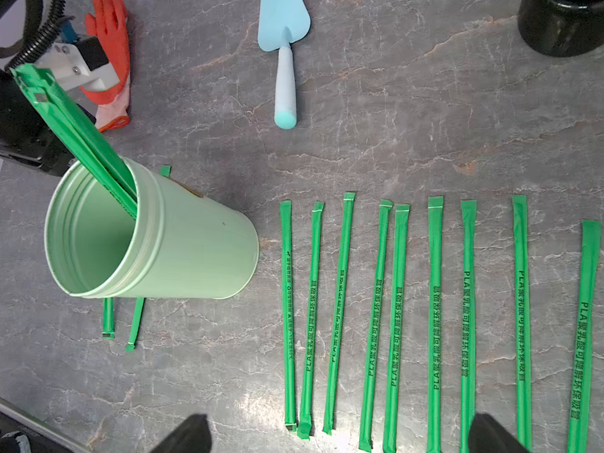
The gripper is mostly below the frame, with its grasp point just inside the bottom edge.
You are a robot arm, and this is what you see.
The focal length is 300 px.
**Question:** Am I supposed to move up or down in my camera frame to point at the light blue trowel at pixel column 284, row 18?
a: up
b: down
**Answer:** a: up

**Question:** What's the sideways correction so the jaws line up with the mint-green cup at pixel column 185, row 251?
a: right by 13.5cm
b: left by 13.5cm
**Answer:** b: left by 13.5cm

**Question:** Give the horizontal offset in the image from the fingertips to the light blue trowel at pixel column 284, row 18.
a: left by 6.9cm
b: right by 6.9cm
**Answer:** a: left by 6.9cm

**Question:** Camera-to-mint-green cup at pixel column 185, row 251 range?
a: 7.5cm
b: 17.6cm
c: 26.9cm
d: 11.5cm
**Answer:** c: 26.9cm

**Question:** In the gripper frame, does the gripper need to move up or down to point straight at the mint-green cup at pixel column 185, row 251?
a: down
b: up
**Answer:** a: down

